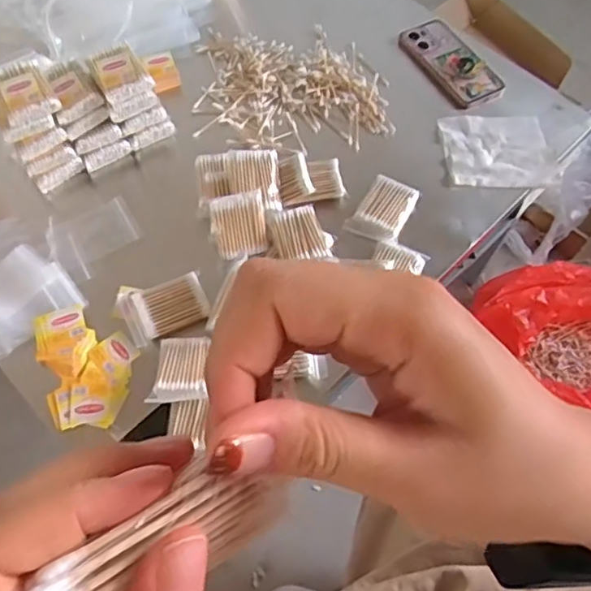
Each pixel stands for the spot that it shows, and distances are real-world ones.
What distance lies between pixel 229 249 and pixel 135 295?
0.379 feet

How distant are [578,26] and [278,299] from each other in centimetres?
161.5

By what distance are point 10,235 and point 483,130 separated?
60.8 centimetres

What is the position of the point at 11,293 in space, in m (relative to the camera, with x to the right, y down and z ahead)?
(-0.309, -0.002, 0.663)

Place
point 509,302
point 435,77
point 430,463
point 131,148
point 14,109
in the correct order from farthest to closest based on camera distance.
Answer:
point 509,302 → point 435,77 → point 131,148 → point 14,109 → point 430,463

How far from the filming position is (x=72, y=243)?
700 millimetres

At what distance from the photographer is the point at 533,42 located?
52.54 inches

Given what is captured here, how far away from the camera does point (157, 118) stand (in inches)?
29.02

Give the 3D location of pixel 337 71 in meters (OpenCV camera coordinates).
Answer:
(0.057, -0.304, 0.818)

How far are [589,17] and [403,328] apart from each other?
1.586 metres

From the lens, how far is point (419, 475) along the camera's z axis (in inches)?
6.51

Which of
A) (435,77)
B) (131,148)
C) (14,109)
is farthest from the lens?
(435,77)

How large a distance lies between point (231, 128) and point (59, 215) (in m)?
0.242

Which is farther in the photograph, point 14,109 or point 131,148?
point 131,148

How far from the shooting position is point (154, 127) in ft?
2.427

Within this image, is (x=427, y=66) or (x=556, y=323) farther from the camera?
(x=556, y=323)

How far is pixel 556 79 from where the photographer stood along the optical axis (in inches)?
52.66

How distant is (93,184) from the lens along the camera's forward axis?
758mm

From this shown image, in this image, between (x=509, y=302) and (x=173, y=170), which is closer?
(x=173, y=170)

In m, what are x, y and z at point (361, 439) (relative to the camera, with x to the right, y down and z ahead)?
(0.018, 0.039, 0.166)

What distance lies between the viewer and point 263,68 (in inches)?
32.46

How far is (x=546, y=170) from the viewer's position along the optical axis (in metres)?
0.779

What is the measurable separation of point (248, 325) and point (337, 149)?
0.655m
